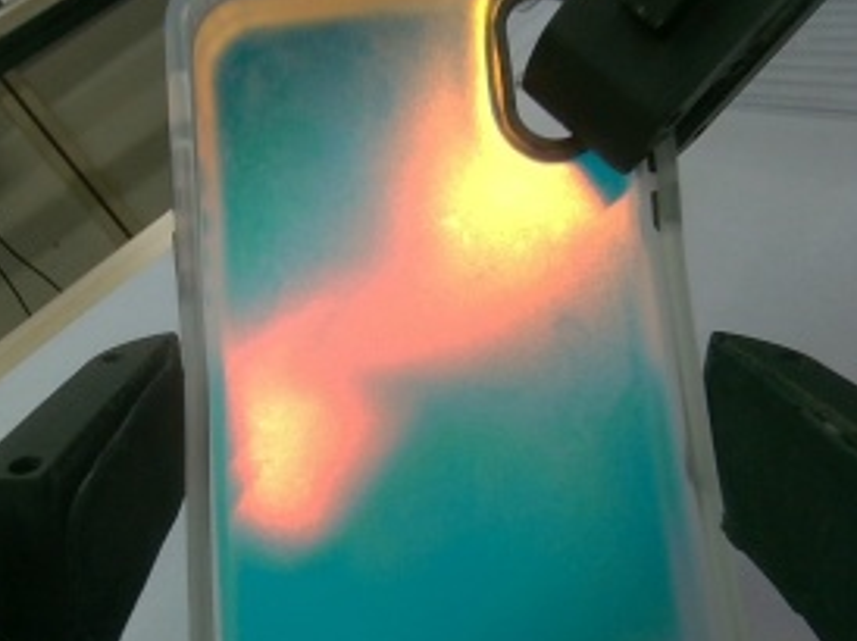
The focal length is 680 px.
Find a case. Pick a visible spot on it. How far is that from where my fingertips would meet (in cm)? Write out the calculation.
Where the fingertips would meet: at (434, 377), depth ~ 11.4 cm
Case: at (448, 392), depth ~ 9.1 cm
Ahead = object depth - fingertip depth = 9.1 - 11.4 = -2.3 cm
Right of the fingertips ~ 0.0 cm
Down from the fingertips ~ 0.1 cm
Distance = sqrt(ahead**2 + right**2 + down**2) = sqrt((-2.3)**2 + 0.0**2 + 0.1**2) = 2.3 cm
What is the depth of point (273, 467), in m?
0.09
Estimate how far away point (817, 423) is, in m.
0.07
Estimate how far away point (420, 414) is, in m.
0.09
